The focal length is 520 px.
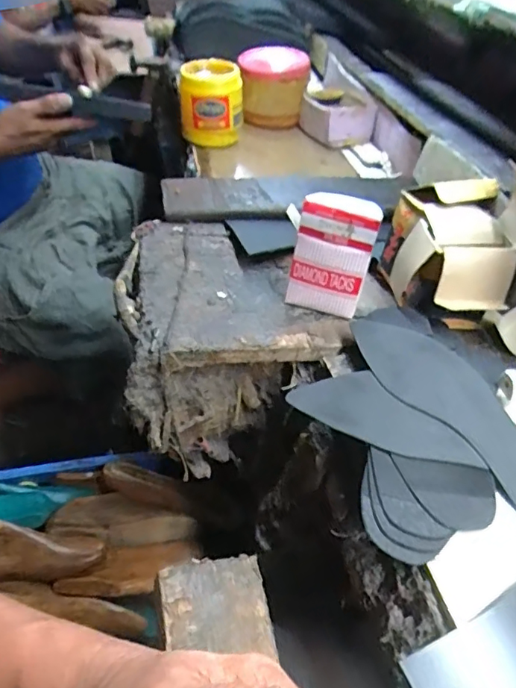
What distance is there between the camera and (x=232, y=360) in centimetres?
49.8

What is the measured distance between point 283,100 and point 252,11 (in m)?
0.39

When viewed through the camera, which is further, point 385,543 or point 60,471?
point 60,471

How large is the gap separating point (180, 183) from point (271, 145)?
0.25 m

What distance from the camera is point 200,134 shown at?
790 millimetres

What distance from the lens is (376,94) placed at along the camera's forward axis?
842mm

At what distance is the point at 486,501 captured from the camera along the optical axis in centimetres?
37.9

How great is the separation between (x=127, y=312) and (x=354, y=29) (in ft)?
3.66

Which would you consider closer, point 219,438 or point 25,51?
point 219,438

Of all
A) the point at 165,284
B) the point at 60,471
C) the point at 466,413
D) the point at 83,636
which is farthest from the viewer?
the point at 60,471

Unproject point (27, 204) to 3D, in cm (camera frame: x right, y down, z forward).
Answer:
(-42.1, -25.5, 94.8)

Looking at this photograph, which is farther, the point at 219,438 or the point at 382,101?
the point at 382,101

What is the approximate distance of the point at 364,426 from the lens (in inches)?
16.50

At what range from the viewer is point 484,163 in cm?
58.9

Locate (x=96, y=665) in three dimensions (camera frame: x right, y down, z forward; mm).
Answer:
(-82, 164, 265)

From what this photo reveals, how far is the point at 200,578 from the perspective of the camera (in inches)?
17.29

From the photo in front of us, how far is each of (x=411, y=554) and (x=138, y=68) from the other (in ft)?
3.67

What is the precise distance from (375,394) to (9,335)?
2.385 ft

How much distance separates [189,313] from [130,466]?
431 mm

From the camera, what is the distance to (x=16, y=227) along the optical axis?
3.040 ft

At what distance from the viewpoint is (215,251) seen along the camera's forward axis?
0.61 meters

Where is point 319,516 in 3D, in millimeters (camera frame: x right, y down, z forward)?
(62, 175, 527)

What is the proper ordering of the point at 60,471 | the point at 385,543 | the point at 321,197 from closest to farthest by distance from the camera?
the point at 385,543
the point at 321,197
the point at 60,471
